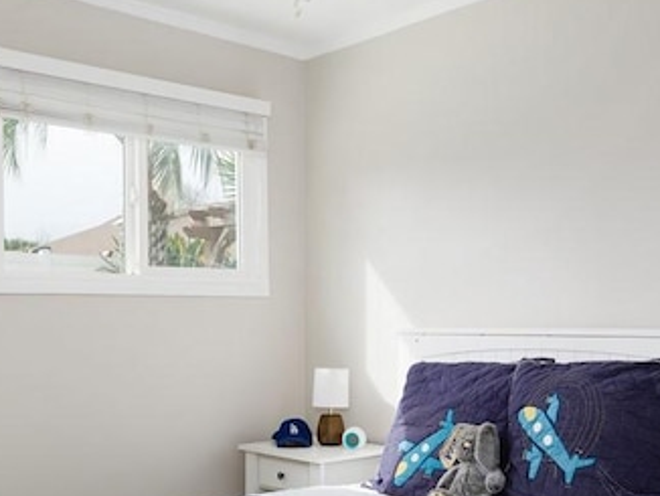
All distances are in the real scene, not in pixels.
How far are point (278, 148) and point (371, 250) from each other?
703 millimetres

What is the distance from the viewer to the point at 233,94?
4.21 m

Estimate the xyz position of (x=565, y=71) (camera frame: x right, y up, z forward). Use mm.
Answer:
(877, 650, 3422)

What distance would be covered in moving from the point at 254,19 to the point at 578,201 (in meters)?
1.69

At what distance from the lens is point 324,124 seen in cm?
441

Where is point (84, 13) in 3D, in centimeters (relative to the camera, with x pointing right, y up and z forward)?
(-100, 94, 373)

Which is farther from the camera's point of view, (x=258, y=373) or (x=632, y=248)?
(x=258, y=373)

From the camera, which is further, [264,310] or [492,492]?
[264,310]

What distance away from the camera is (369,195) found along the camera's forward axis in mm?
4168

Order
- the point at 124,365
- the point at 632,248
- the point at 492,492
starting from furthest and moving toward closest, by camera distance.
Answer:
the point at 124,365 → the point at 632,248 → the point at 492,492

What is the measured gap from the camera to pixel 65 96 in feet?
11.9

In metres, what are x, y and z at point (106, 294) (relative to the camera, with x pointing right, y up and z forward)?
(-0.93, -0.19, 3.71)

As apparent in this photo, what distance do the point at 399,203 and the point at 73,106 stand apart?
4.69 ft

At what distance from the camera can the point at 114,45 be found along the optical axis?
3818 millimetres

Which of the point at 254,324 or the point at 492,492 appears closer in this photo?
the point at 492,492

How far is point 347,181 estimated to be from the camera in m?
4.28

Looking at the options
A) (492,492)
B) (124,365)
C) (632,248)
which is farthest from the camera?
(124,365)

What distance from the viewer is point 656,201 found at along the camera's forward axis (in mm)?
3112

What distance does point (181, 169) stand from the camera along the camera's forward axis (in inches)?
162

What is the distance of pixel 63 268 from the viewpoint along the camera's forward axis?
12.0 feet

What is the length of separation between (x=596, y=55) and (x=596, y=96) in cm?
15

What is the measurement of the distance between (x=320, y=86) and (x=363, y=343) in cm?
128

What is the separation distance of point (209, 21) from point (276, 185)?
0.80 metres
